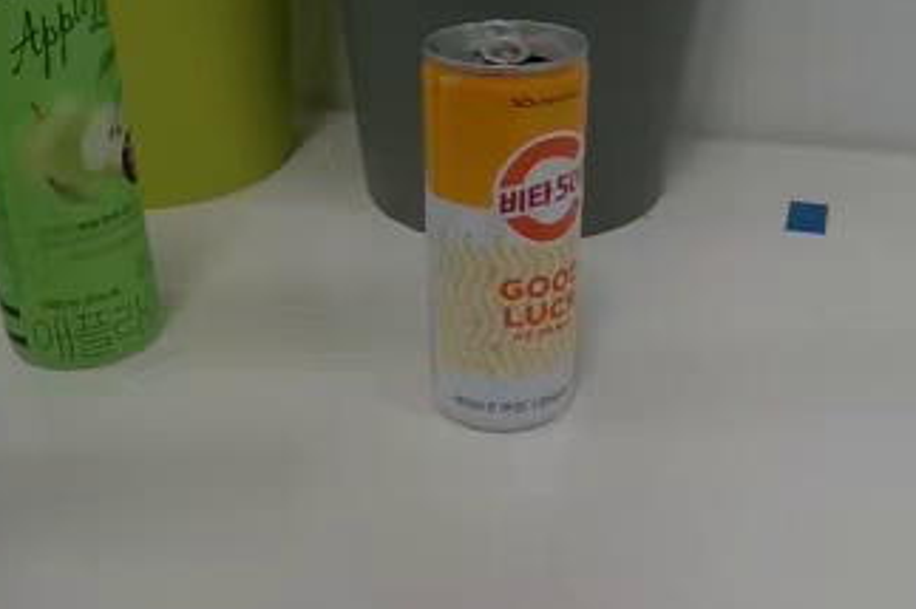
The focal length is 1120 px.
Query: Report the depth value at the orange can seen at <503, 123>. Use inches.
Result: Around 13.3 inches
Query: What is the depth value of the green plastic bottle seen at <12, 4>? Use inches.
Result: Around 14.6 inches
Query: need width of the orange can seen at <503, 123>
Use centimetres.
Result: Around 5.1 centimetres
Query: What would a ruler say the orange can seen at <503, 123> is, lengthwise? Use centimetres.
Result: Around 13.9 centimetres
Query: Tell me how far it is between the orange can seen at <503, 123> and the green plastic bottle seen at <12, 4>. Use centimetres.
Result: Around 17.2 centimetres
